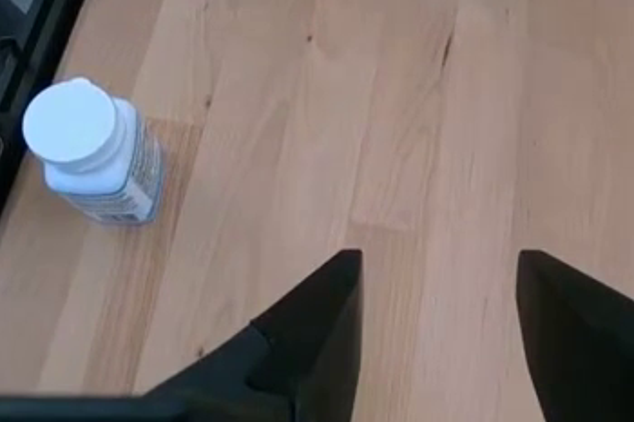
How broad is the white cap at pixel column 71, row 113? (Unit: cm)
Approximately 3.8 cm.
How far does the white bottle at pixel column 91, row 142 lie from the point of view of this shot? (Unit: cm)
25.8 cm or so.
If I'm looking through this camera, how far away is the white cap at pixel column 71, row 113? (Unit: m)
The camera is 0.261 m from the white cap at pixel column 71, row 113.
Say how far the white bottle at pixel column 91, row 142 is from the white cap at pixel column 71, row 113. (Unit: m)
Just about 0.017 m.
